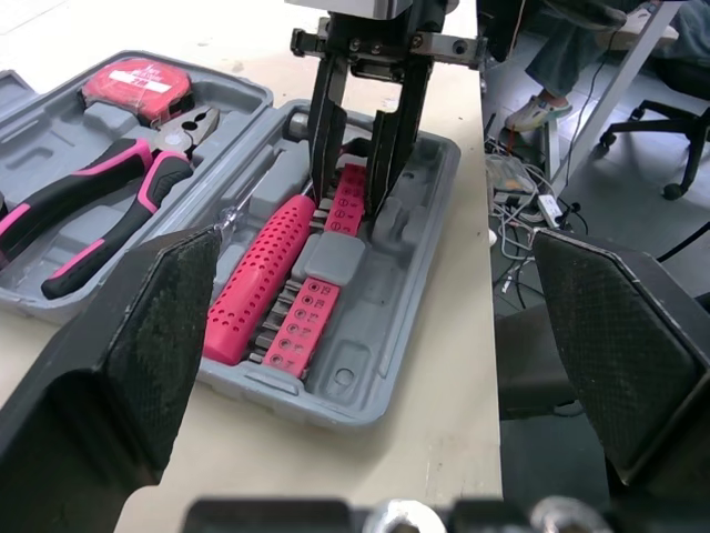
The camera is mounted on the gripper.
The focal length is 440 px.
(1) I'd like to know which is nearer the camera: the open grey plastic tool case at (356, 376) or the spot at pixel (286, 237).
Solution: the open grey plastic tool case at (356, 376)
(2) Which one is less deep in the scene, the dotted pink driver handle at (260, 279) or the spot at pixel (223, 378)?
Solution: the spot at pixel (223, 378)
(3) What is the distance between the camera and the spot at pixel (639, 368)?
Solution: 6.4 centimetres
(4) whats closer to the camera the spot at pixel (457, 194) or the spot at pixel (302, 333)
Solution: the spot at pixel (302, 333)
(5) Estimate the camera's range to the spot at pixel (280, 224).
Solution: 21.5 centimetres
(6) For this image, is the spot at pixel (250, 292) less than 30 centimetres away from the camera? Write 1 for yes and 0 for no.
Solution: 1
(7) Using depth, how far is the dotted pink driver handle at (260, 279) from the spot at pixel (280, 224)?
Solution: 3.7 centimetres
